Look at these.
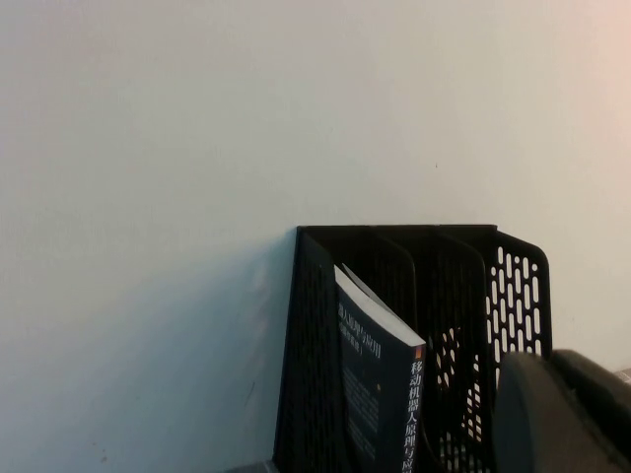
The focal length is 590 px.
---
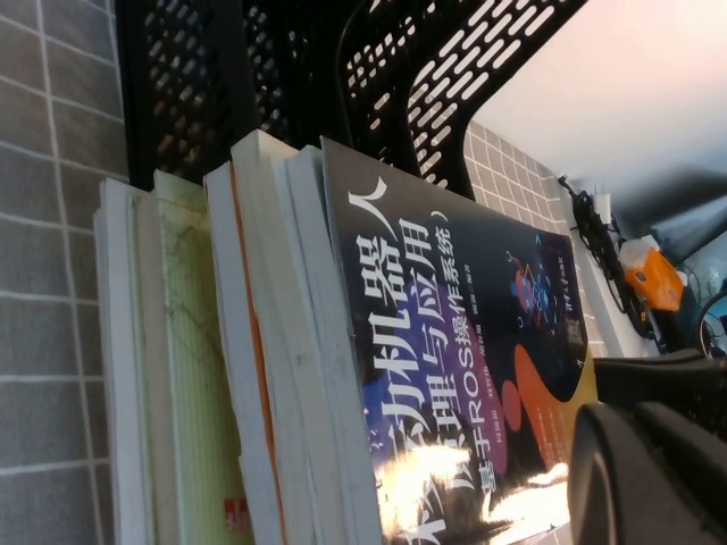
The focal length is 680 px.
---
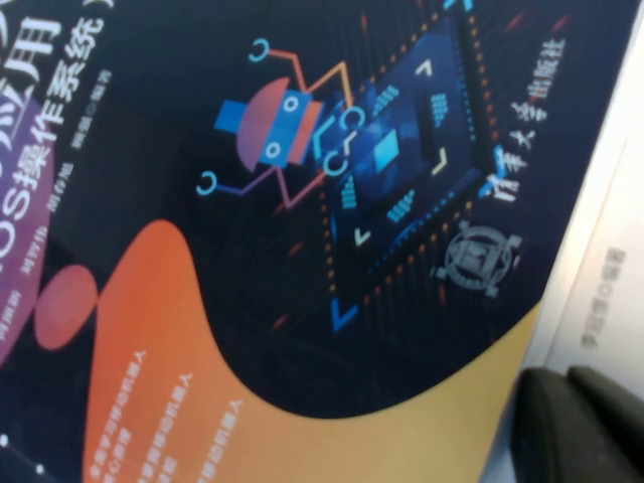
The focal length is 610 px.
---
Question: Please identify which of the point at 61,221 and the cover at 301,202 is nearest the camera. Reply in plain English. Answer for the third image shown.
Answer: The nearer one is the cover at 301,202.

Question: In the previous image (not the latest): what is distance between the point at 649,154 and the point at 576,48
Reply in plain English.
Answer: Straight line: 47.2 centimeters.

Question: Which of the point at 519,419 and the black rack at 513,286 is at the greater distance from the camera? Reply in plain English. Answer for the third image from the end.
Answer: I'd go with the black rack at 513,286.

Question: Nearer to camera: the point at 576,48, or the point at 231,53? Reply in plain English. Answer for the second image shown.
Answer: The point at 231,53 is closer to the camera.

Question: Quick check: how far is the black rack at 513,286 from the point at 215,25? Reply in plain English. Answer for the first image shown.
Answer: About 43.5 centimeters apart.

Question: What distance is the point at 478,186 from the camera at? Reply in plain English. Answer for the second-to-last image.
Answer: Around 85.9 centimeters.

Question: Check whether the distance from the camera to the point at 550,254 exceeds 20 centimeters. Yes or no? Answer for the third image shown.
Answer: No.

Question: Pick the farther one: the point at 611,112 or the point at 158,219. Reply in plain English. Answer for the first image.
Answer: The point at 611,112 is the more distant one.

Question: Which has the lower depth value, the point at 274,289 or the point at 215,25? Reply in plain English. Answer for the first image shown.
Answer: The point at 215,25 is nearer.

